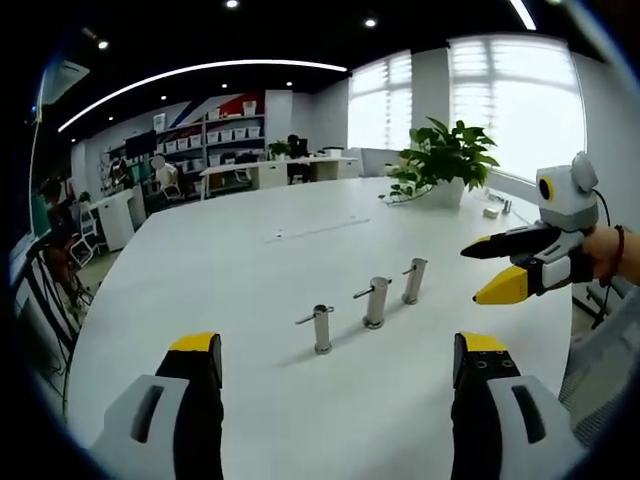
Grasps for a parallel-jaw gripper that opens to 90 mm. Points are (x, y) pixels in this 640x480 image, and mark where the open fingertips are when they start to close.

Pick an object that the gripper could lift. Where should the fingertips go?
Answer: [[395, 269], [432, 290]]

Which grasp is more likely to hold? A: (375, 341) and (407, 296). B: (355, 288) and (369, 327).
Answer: B

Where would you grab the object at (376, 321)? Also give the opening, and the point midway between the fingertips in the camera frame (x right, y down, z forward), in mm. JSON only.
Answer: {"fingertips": [[353, 292], [396, 318]], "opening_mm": 64, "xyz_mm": [47, 70, 231]}

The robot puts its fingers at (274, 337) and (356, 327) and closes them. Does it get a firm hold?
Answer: Yes

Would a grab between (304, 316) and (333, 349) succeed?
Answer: Yes

